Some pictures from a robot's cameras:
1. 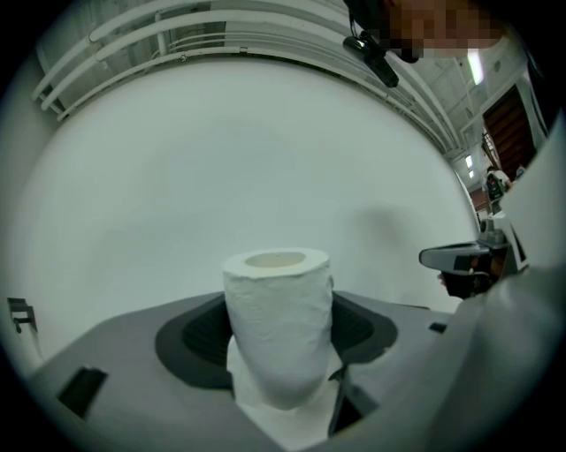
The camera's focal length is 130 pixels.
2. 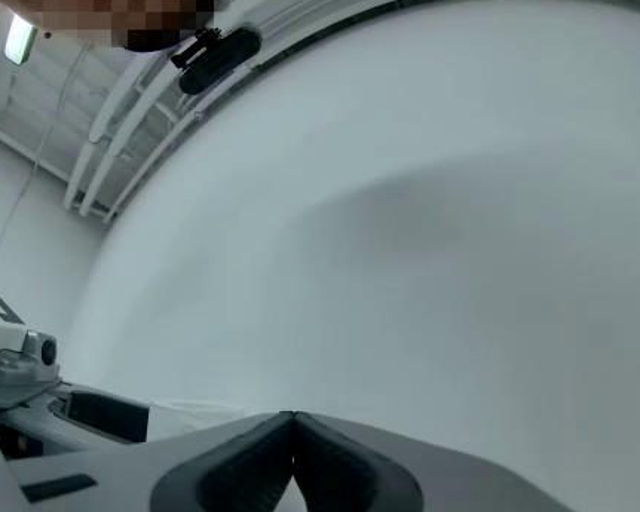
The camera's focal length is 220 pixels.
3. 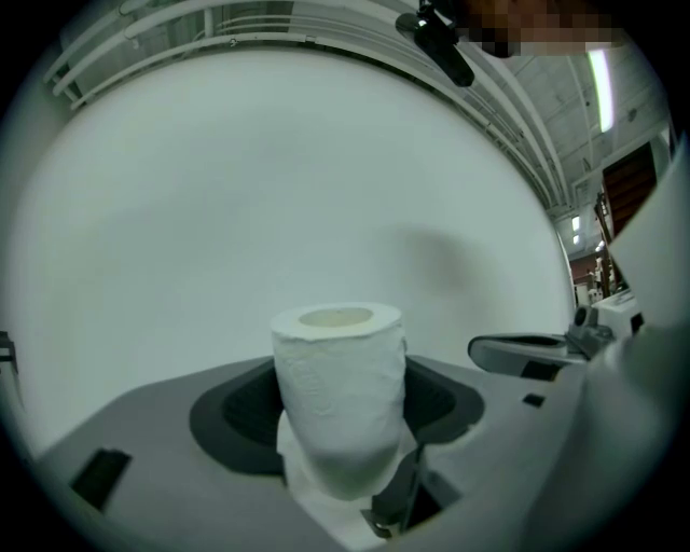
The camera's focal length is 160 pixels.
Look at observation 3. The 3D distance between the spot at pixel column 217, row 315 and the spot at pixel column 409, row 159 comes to 41.0 cm.
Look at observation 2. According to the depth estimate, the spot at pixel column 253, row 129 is 52.6 cm from the camera.
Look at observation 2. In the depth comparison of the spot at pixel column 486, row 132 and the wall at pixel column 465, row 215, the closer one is the wall at pixel column 465, row 215.
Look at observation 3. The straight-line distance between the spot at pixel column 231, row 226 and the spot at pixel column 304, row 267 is 9.5 cm.
